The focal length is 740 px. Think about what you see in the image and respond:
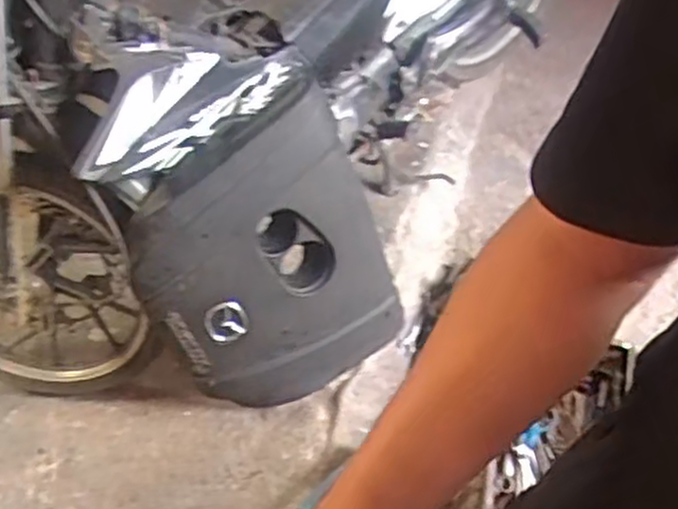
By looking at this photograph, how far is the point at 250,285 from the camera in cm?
125.6

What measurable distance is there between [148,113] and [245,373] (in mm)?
507

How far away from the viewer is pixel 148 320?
121.1cm

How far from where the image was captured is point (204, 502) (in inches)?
51.78

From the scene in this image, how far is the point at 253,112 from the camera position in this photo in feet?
4.126

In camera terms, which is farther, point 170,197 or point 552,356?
point 170,197

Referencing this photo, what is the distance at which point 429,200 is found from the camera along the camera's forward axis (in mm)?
1810

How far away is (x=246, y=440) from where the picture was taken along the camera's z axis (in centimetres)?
139.5

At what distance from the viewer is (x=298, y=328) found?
134.1cm

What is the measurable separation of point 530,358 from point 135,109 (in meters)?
0.769

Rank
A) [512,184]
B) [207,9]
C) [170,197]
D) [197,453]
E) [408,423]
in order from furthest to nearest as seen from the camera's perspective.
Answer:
[207,9], [512,184], [197,453], [170,197], [408,423]

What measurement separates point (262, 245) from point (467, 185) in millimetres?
820

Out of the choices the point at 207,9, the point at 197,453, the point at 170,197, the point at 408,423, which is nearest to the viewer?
the point at 408,423

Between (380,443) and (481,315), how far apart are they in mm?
96

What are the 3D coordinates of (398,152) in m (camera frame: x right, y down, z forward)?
(0.147, -0.251, 1.845)

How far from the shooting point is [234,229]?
47.05 inches

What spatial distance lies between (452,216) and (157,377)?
809 mm

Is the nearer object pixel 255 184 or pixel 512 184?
pixel 255 184

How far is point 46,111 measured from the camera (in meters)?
1.043

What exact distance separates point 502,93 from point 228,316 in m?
1.237

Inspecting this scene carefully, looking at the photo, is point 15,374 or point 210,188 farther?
point 15,374

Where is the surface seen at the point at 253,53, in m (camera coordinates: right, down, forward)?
(-0.147, -0.347, 1.273)

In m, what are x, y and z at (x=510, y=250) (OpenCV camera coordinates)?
(0.102, -0.003, 0.450)
